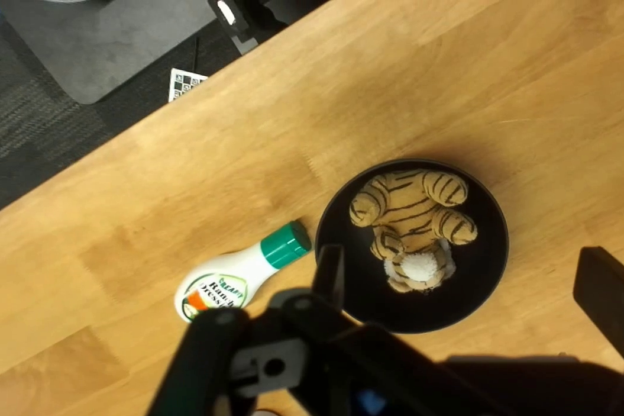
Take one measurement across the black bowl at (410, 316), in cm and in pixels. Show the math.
Real size ≈ 16.9 cm
Edge pixels: (371, 167), (458, 322)
Size in pixels = sqrt((458 - 371)^2 + (322 - 167)^2) = 178 px
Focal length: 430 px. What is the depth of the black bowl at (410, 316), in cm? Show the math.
Distance from the camera = focal length * real size / size in pixels = 430 * 16.9 / 178 = 40.8 cm
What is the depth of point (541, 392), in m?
0.09
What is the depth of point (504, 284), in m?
0.47
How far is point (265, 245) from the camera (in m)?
0.42
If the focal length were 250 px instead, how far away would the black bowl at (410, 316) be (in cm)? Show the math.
Distance from the camera = focal length * real size / size in pixels = 250 * 16.9 / 178 = 23.7 cm
